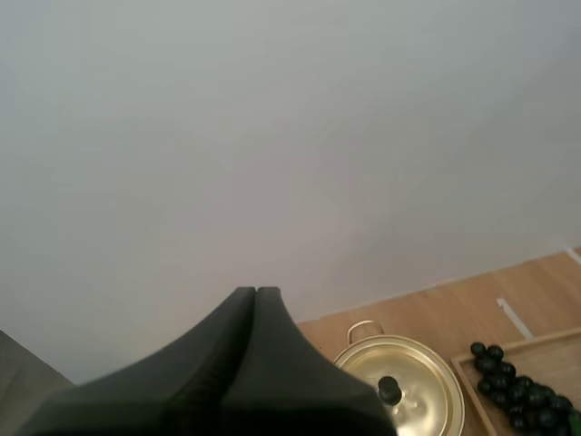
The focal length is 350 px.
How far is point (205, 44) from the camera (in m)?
0.35
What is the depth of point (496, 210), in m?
0.56
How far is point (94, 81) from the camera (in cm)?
35.6
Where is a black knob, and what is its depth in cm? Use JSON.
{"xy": [390, 392], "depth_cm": 42.1}
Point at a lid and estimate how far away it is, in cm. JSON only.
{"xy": [416, 386], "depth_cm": 44.1}
